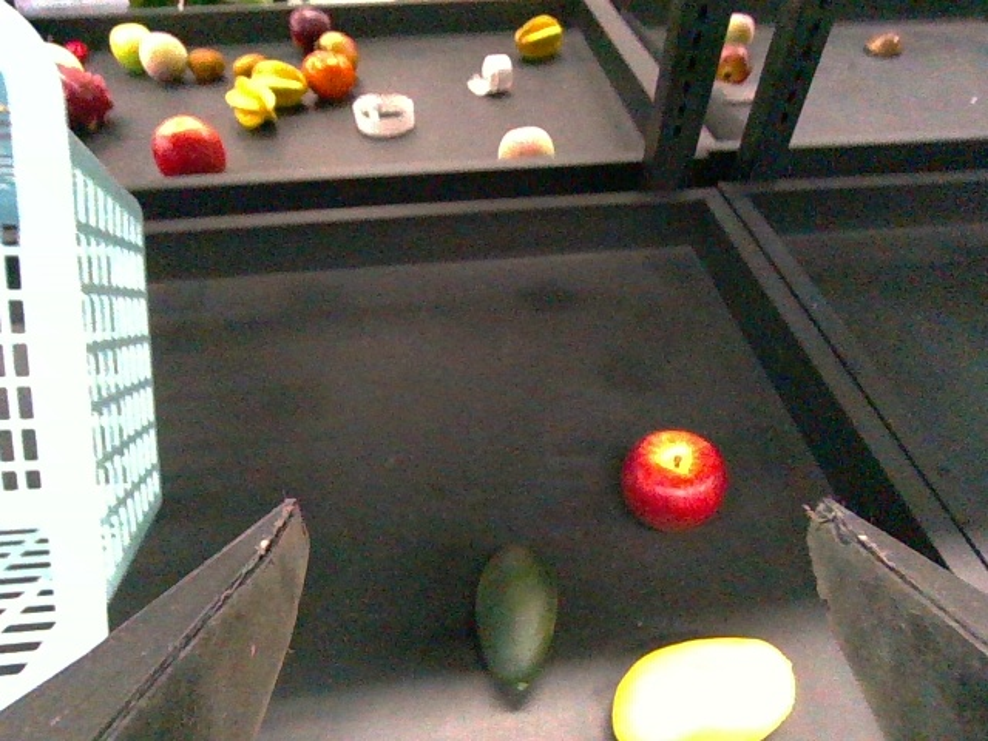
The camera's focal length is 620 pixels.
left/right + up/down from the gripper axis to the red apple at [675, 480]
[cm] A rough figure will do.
13 centimeters right / 23 centimeters down
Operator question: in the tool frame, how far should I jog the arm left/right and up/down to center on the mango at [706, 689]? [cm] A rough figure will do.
12 centimeters right / 29 centimeters down
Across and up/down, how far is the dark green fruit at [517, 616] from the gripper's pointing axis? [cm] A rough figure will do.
1 centimeter right and 27 centimeters down
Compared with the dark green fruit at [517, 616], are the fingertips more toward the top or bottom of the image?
top
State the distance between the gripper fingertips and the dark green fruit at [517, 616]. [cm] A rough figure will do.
34 centimeters
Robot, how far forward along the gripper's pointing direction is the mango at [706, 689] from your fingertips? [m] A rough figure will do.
0.16 meters
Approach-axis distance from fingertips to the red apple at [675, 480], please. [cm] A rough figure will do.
29 centimeters
